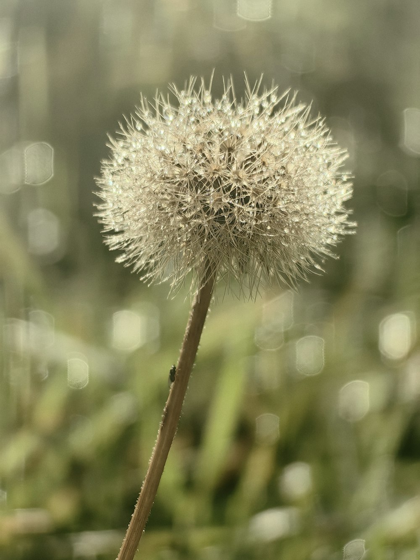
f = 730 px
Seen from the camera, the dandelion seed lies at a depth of 11.3 centimeters.
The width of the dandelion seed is 3.9 centimeters.
